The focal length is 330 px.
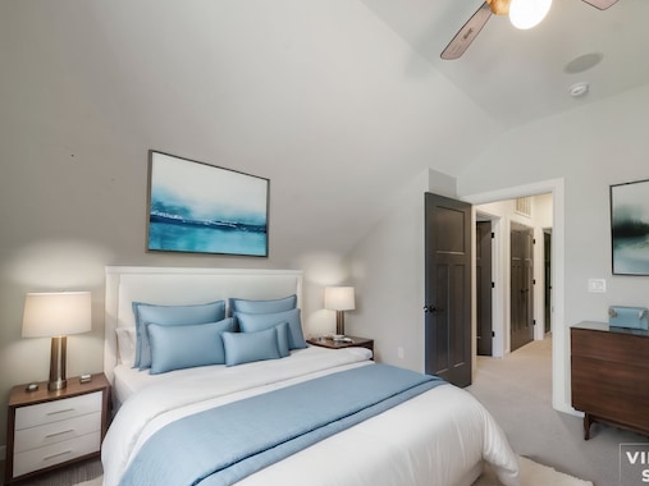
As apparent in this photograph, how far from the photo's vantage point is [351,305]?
373cm

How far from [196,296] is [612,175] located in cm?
377

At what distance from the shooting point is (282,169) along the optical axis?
118 inches

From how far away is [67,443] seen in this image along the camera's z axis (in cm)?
221

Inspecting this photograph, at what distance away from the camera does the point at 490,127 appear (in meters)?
3.34

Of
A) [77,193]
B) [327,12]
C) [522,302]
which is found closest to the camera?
[327,12]

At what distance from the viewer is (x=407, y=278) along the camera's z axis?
3585 mm

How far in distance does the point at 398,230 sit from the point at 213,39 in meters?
2.48

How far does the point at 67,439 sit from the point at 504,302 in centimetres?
494

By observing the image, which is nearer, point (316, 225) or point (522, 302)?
point (316, 225)

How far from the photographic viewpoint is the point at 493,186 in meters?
3.50

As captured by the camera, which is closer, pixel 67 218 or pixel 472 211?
pixel 67 218

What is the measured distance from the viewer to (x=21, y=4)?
1.71m

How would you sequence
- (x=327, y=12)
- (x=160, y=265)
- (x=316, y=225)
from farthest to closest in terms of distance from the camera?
1. (x=316, y=225)
2. (x=160, y=265)
3. (x=327, y=12)

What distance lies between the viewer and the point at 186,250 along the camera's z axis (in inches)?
115

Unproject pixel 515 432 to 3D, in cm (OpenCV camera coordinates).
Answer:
(152, 151, 243)

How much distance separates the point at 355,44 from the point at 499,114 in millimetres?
1800

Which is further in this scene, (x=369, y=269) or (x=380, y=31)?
(x=369, y=269)

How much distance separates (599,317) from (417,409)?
85.6 inches

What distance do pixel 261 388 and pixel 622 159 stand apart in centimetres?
336

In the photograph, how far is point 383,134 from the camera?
2.96m

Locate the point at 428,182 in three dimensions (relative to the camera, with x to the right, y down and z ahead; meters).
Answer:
(1.13, -0.65, 3.48)

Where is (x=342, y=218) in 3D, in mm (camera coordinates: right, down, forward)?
(224, -271, 3672)
